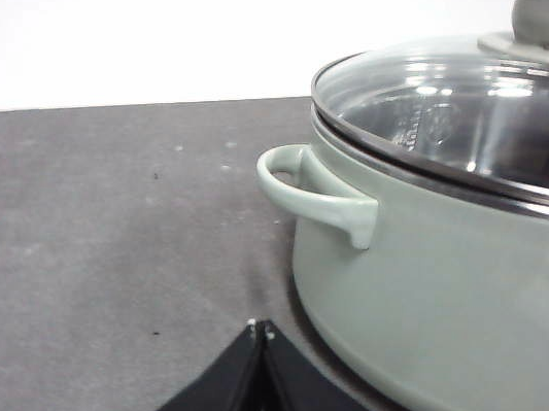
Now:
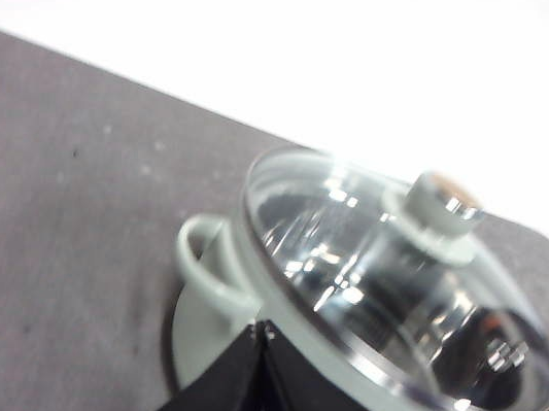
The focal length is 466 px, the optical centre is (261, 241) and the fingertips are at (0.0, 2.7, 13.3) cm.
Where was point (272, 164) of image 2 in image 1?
[335, 76]
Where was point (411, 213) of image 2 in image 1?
[525, 42]
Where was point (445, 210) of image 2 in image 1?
out of view
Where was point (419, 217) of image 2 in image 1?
[537, 42]
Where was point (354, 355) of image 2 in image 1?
[538, 196]
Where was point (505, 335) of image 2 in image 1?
out of view
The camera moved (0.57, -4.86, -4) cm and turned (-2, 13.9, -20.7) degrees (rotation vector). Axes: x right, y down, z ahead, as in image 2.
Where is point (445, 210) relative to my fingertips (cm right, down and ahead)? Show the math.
Match in image 1: out of view, so can't triangulate
Depth ≈ 27.5 cm
Right of the camera = (x − centre x) × depth ÷ focal length = (445 − 261) × 27.5 ÷ 466 = 10.9 cm
Down from the camera = (y − centre y) × depth ÷ focal length = (210 − 241) × 27.5 ÷ 466 = -1.8 cm
From the fingertips = (right, down, depth) − fingertips = (10.9, -1.8, 27.5) − (0.0, 2.7, 13.3) = (10.9, -4.5, 14.2) cm
Is that point where the fingertips would close? no
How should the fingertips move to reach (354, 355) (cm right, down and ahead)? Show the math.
Match in image 1: (538, 196)
Lens distortion: small
Without the rotation = (538, 196) rotated by (2, -13.9, 20.7) degrees = (405, 257)
Parallax in y = 257 − 355 = -98 px
Pixels from centre = 257 − 241 = 16 px
Depth = (focal length × move down − pixels from centre × move ahead) ÷ parallax = (466 × (-4.86) − 16 × (-4)) ÷ (-98) = (-2264.76 − (-64)) ÷ (-98) = -2200.76 ÷ (-98) = 22.5 cm
Right of the camera = (x − centre x) × depth ÷ focal length = (354 − 261) × 22.5 ÷ 466 = 4.5 cm
Down from the camera = (y − centre y) × depth ÷ focal length = (355 − 241) × 22.5 ÷ 466 = 5.5 cm
From the fingertips = (right, down, depth) − fingertips = (4.5, 5.5, 22.5) − (0.0, 2.7, 13.3) = (4.5, 2.8, 9.2) cm
Is that point where the fingertips would close? no
